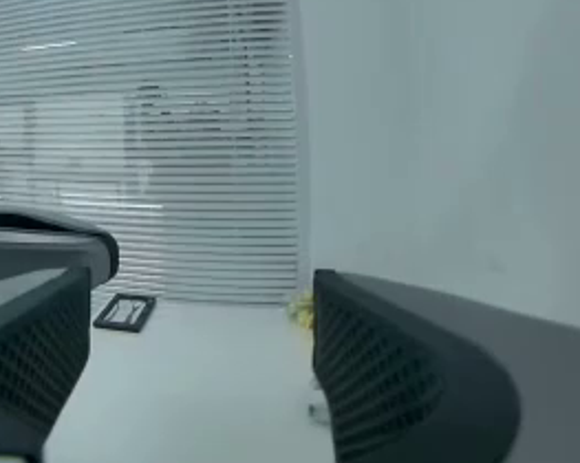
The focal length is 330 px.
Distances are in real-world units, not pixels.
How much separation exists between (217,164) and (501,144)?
64.1 centimetres

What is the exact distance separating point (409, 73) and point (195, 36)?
583 mm

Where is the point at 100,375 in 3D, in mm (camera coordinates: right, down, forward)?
(-352, 314, 623)

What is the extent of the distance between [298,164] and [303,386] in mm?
503

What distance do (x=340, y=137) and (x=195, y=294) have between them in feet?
1.91

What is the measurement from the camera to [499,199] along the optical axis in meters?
0.62

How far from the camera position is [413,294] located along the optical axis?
0.285ft

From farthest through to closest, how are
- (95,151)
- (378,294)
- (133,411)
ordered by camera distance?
(95,151), (133,411), (378,294)

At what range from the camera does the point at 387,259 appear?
0.96 meters

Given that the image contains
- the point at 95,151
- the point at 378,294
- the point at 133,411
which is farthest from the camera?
the point at 95,151

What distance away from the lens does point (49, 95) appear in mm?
744

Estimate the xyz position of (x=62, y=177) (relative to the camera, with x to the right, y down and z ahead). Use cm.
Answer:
(-65.1, -11.9, 82.6)

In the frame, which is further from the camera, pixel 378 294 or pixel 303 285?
pixel 303 285

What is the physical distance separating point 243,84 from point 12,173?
0.78 meters

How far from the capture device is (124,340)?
2.443ft

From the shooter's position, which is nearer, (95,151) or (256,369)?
(256,369)

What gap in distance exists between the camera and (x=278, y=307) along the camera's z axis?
96.0cm

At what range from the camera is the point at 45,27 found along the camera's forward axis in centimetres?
67.4

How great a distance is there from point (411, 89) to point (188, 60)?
0.60 m

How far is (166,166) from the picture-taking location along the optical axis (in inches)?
33.28

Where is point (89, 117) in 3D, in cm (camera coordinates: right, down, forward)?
(-55.5, -28.9, 78.0)

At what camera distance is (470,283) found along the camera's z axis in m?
0.74

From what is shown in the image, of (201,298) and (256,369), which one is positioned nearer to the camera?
(256,369)
